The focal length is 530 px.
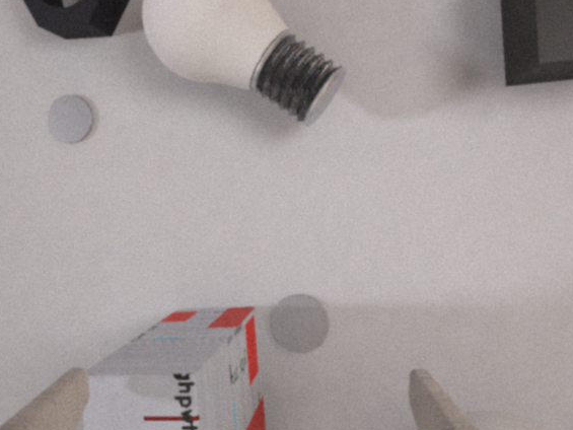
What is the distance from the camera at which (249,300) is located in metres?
0.227

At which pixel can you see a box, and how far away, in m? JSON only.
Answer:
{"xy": [182, 386], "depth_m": 0.147}

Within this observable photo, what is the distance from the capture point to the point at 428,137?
211 millimetres

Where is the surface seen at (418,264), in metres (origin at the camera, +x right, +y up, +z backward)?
(0.054, -0.020, -0.215)

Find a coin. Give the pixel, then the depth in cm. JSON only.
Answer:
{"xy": [299, 324], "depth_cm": 22.2}

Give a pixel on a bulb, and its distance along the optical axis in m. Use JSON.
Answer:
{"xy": [234, 38], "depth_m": 0.180}

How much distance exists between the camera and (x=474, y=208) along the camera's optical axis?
0.690ft

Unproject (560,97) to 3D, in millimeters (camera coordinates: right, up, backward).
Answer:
(105, 45, -203)

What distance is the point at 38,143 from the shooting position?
0.779 ft

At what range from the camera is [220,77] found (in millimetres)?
192

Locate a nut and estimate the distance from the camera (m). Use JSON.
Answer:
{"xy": [85, 13], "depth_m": 0.209}

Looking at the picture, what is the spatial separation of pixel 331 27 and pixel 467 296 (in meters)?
0.122

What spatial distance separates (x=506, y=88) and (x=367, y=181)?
6.4cm

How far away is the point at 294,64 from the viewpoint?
18.6 centimetres

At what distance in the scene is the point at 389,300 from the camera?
8.56 inches

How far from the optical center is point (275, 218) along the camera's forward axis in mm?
223
